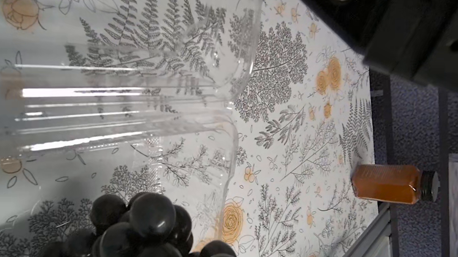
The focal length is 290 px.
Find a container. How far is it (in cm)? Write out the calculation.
Pixel: (385, 183)
Edge pixels: (395, 165), (395, 202)
Apparent size = 202 − 165 = 37 px
Physical size ≈ 5.3 cm
Distance from the camera = focal length × physical size / apparent size = 290 × 5.3 / 37 = 41.5 cm
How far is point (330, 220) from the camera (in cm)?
42.3
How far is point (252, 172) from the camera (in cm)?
30.1
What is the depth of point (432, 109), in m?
0.51
